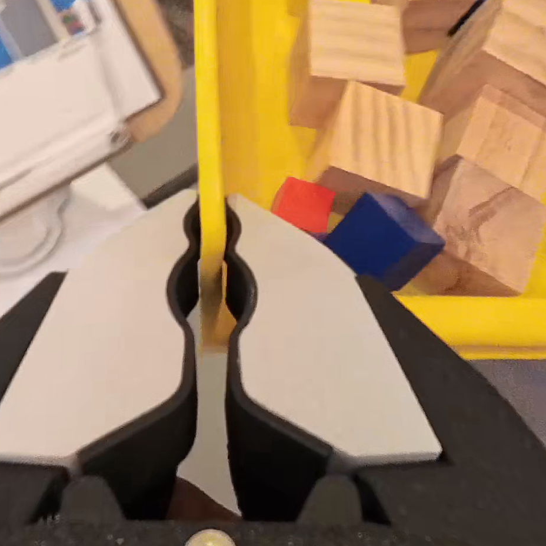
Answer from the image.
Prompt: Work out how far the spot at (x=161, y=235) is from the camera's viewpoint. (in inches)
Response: 4.1

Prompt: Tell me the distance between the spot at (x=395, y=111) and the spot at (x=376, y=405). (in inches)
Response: 5.6

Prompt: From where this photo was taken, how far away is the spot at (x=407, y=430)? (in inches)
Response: 2.8

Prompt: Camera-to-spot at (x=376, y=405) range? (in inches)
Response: 2.9

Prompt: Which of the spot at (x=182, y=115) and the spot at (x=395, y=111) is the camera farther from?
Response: spot at (x=182, y=115)

